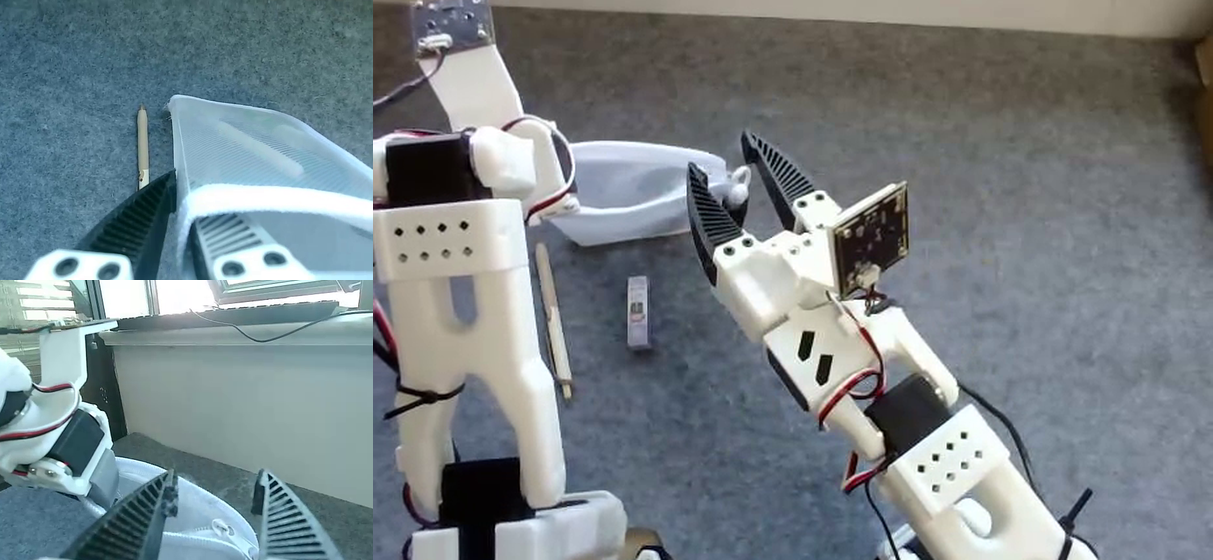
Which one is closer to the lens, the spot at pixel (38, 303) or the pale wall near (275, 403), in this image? pale wall near (275, 403)
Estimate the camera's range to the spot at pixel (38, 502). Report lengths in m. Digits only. 0.544
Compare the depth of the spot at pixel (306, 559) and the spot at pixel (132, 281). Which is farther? spot at pixel (132, 281)
